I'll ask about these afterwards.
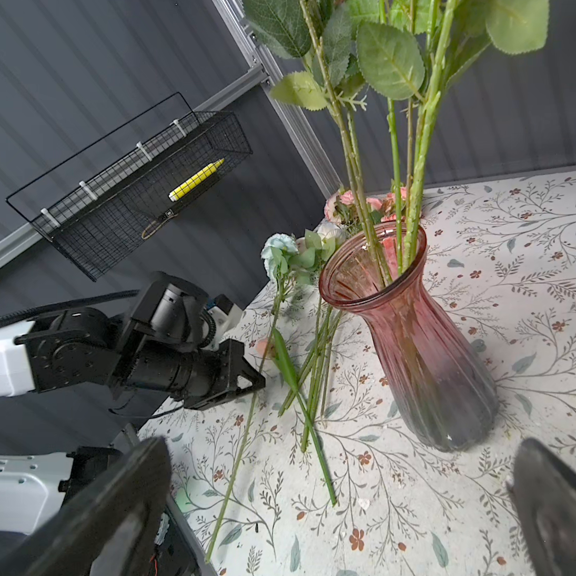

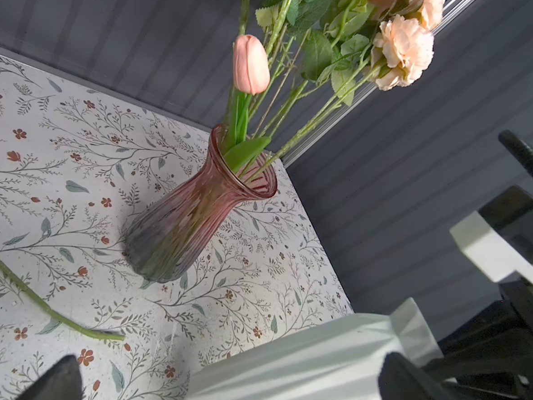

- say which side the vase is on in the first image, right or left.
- right
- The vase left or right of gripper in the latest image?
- left
